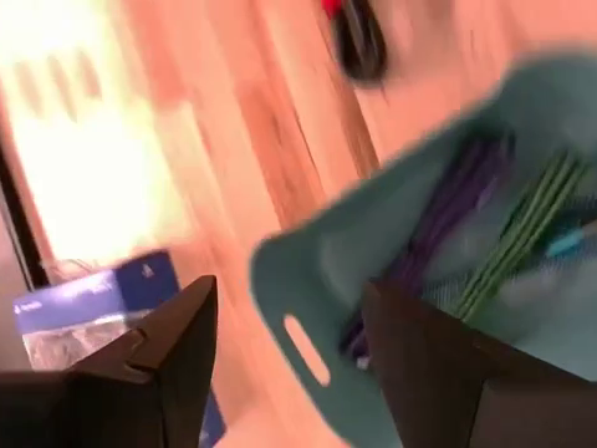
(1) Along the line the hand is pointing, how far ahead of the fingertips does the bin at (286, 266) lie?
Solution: About 17.2 cm.
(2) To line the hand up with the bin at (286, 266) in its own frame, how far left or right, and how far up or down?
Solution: 0.6 cm to the right / 7.3 cm down.
